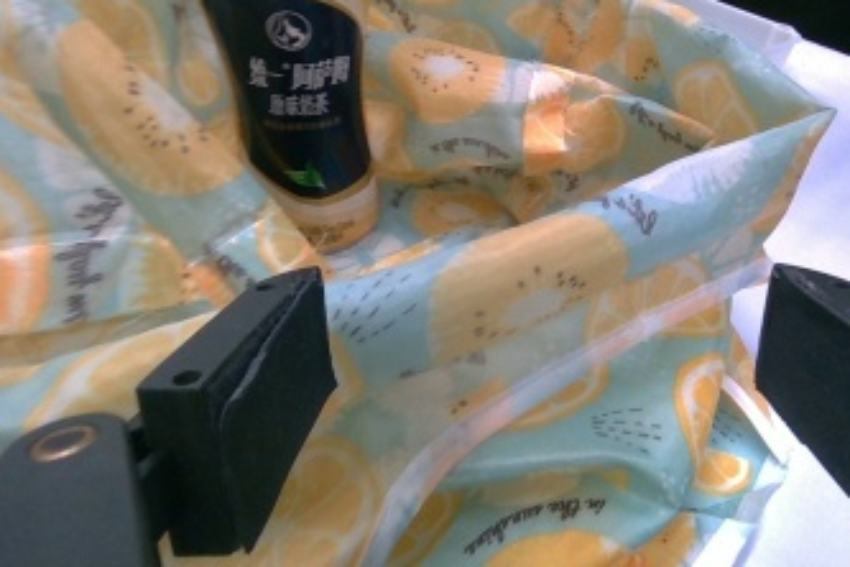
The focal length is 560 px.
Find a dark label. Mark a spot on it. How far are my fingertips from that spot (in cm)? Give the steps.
Where the fingertips would meet: pixel (537, 298), depth: about 11.4 cm
Dark label: pixel (289, 37), depth: about 17.9 cm
Forward = object depth - fingertip depth = 17.9 - 11.4 = 6.5 cm
Right of the fingertips: about -7.5 cm
Down from the fingertips: about -8.0 cm
Distance = sqrt(forward^2 + right^2 + down^2) = sqrt(6.5^2 + (-7.5)^2 + (-8.0)^2) = 12.7 cm
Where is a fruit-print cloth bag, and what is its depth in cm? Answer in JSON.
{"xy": [539, 432], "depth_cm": 12.4}
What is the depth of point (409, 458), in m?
0.109
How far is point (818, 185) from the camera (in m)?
0.371
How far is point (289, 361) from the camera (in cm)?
7.8
